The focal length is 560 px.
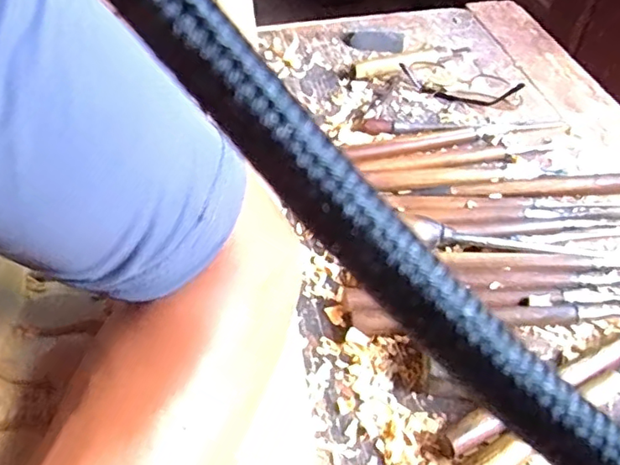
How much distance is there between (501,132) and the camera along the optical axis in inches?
21.68

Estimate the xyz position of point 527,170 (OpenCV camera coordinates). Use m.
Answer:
(0.196, -0.056, 0.508)

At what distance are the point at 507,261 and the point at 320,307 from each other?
0.145 meters

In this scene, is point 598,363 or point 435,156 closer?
point 598,363

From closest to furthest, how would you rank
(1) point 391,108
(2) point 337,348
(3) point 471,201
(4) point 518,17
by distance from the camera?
(2) point 337,348 < (3) point 471,201 < (1) point 391,108 < (4) point 518,17

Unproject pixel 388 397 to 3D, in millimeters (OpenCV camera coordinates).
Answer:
(51, 106, 363)

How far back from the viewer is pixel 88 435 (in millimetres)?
226

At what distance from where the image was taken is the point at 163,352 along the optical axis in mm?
237

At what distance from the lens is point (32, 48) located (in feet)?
0.584

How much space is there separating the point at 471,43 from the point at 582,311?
39.4 cm

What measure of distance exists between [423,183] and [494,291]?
0.125m

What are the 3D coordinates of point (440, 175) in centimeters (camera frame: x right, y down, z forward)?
(11.5, -5.0, 49.5)

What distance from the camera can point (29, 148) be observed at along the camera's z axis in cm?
18.6

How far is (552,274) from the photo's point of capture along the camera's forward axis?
421 millimetres

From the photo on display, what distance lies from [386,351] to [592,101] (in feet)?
1.283

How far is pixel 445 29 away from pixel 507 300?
1.406ft

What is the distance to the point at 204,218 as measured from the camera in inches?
9.46

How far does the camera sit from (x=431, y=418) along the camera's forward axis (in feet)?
1.157

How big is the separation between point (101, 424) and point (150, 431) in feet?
0.068

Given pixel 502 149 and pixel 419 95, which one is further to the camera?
pixel 419 95

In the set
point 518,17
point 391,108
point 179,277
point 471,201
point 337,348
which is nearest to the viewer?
point 179,277

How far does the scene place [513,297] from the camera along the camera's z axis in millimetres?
399

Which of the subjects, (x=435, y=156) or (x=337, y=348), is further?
(x=435, y=156)
